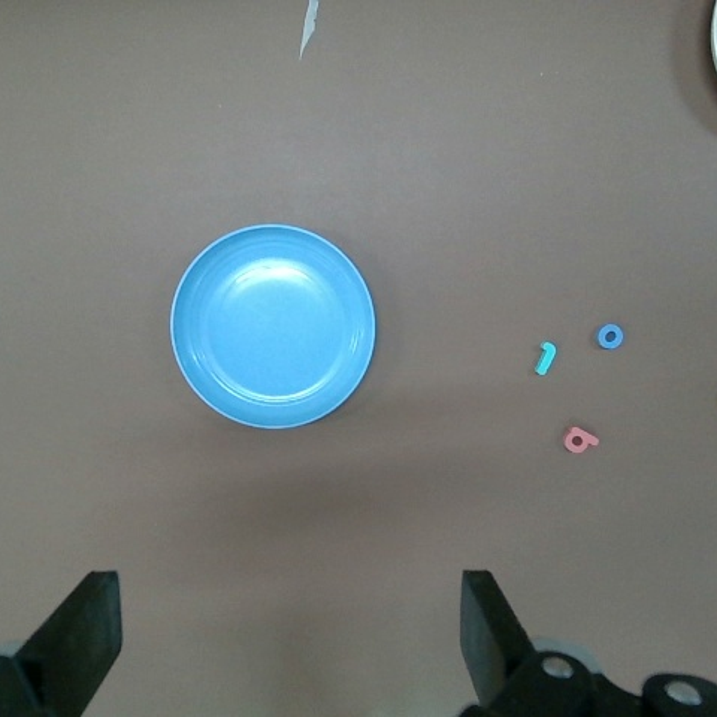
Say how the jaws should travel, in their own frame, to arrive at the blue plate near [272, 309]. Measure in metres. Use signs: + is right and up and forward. [-0.046, +0.080, +0.421]
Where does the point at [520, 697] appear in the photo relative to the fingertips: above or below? below
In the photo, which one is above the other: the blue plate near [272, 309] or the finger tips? the blue plate near [272, 309]
